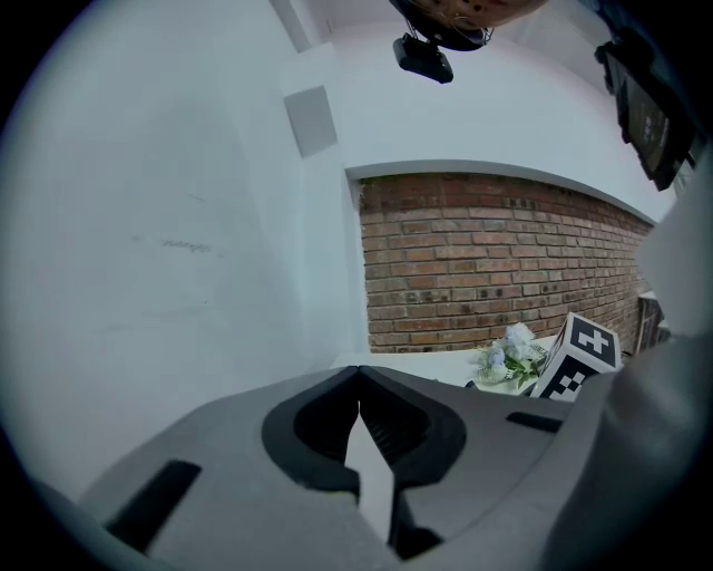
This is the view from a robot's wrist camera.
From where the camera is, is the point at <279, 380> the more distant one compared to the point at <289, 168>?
nope
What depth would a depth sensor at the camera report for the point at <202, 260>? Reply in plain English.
Around 20.8 centimetres.
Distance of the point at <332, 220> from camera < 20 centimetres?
nope
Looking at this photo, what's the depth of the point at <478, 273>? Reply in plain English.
Close to 63.1 centimetres.
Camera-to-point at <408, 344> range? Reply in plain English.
Approximately 69.9 centimetres.
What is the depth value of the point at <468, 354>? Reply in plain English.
Around 43.0 centimetres.
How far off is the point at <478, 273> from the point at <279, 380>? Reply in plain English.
Close to 81.6 centimetres.
